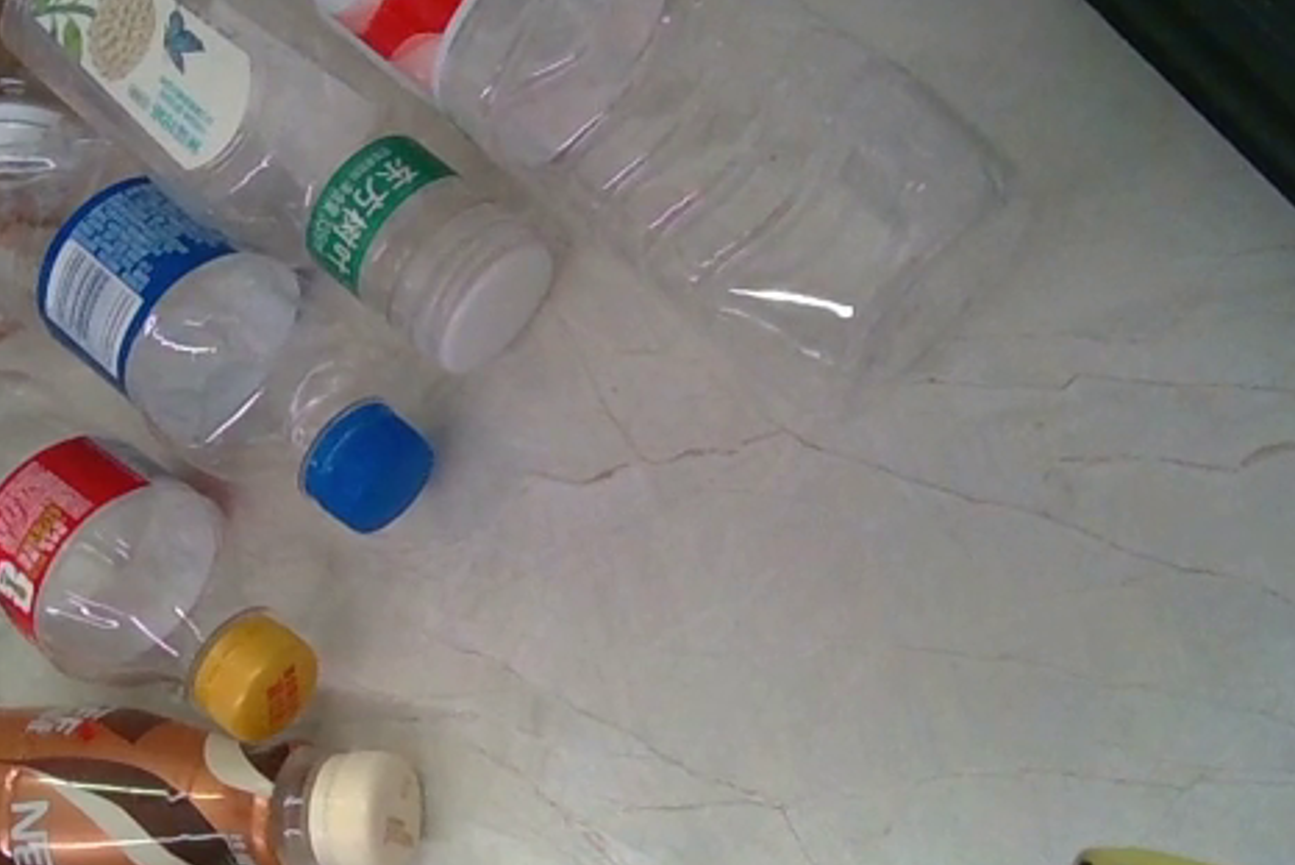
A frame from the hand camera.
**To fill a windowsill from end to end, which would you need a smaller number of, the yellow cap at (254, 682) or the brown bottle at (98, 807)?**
the brown bottle

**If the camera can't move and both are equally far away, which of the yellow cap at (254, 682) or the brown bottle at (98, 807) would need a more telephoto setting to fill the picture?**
the yellow cap

